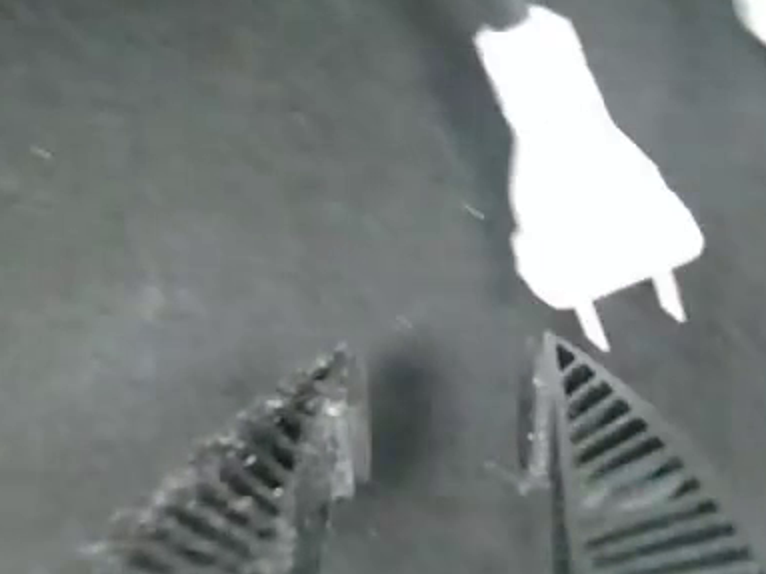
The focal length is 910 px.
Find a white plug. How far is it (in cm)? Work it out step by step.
Location: (601, 227)
Edges: (476, 38), (631, 285)
Apparent size = √((631 - 476)² + (285 - 38)²) = 292 px
Physical size ≈ 4.5 cm
Distance = focal length × physical size / apparent size = 910 × 4.5 / 292 = 14.0 cm
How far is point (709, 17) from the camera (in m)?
0.129
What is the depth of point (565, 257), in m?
0.138
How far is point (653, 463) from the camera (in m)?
0.100
